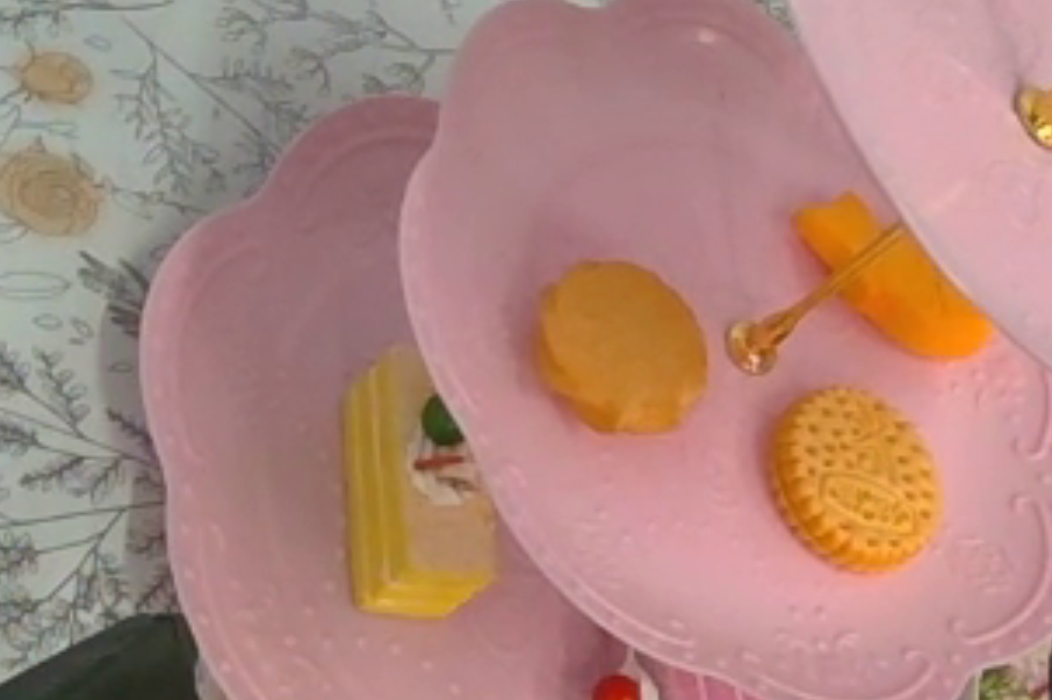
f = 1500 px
[request] Name the side of the yellow cake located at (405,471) where the yellow biscuit located at (858,489) is, right or left.
[reply] right
[request] A lid slides in horizontally and hides the yellow cake only after hiding the yellow biscuit located at (858,489). From which side of the image does it enter: left or right?
[reply] right
[request] If a printer prints this photo starting from its bottom edge, which of the orange biscuit located at (621,350) or the yellow cake gets printed first?
[reply] the yellow cake
